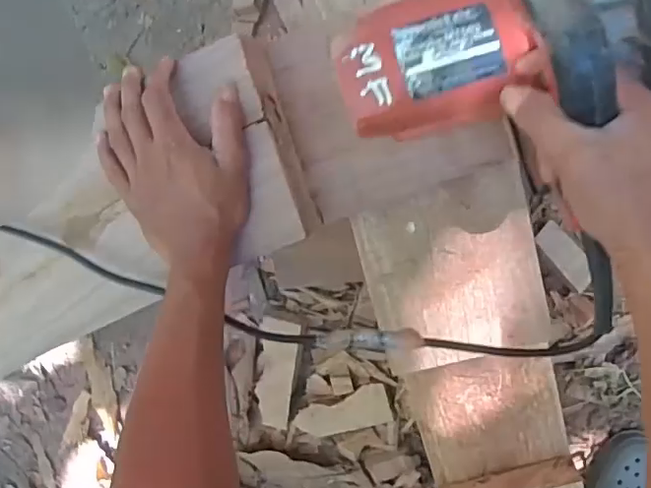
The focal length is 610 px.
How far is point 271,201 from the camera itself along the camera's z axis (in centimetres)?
46.4

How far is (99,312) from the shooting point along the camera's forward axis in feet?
1.647

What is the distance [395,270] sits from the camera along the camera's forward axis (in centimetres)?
59.6

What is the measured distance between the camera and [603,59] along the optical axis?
258 millimetres

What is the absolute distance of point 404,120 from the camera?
0.372 meters

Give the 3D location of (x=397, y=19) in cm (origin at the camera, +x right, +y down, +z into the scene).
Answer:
(3.8, -14.2, 36.2)

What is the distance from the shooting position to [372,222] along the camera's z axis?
0.591m

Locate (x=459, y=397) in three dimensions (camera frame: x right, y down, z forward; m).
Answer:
(0.152, 0.178, 0.670)

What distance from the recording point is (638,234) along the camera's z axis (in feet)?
0.906

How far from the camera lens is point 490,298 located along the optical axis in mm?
581

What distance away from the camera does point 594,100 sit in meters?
0.269
